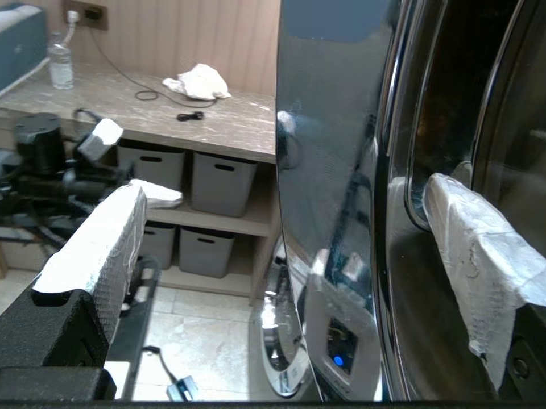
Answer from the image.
Would a 0.59 feet slot accommodate the small grey box at 205,245 widthwise? True or false?
False
